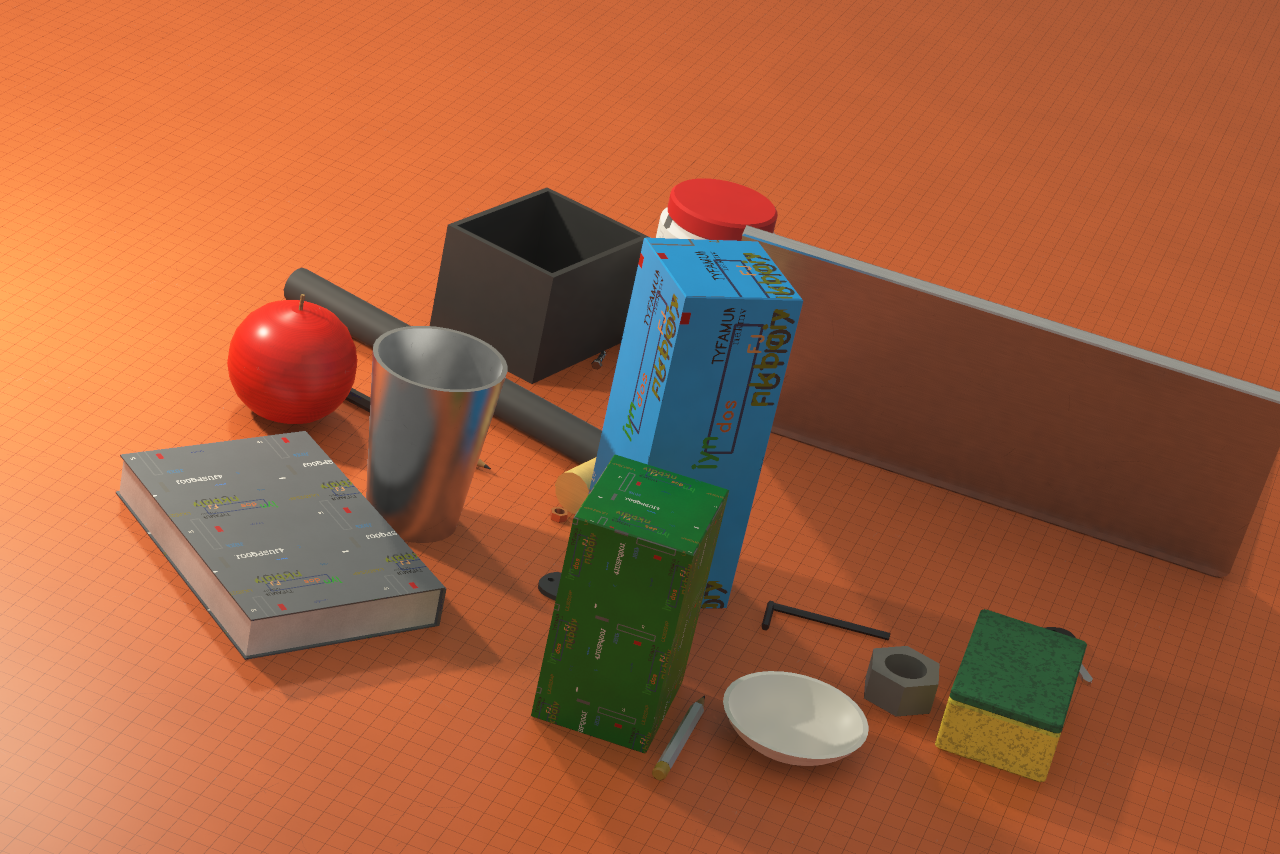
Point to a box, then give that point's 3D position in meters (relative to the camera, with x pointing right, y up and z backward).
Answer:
(628,602), at (-0.006, -0.091, -1.459)

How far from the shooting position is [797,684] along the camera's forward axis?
1558mm

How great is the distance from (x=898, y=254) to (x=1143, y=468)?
1.522 ft

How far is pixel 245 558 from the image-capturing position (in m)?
1.539

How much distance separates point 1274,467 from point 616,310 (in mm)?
472

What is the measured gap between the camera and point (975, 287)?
211.4cm

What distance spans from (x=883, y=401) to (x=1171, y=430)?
18.9 centimetres

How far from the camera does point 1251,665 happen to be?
5.589 feet

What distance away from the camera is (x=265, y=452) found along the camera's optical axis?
164.3 cm

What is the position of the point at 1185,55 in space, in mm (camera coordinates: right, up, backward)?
(523, 356, -2686)

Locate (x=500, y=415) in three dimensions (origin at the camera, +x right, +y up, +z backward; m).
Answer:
(-0.088, 0.007, -1.775)

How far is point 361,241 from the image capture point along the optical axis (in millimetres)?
1976

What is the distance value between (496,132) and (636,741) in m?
0.813

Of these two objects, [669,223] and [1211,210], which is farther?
[1211,210]

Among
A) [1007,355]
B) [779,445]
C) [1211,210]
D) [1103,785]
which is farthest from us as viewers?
[1211,210]

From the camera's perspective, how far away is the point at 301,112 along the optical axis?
2.153 metres

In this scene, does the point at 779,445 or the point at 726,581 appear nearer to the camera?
the point at 726,581

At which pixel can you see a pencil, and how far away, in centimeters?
[678, 740], 150.1 centimeters

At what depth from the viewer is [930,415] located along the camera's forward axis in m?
1.757
